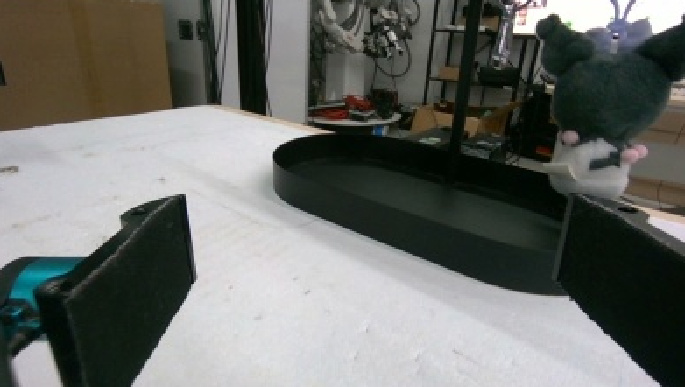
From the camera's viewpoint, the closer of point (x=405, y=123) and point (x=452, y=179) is point (x=452, y=179).
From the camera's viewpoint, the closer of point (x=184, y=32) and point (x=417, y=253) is point (x=417, y=253).
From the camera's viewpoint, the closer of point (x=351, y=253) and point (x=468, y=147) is point (x=351, y=253).
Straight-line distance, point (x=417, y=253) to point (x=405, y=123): 327.7 cm.
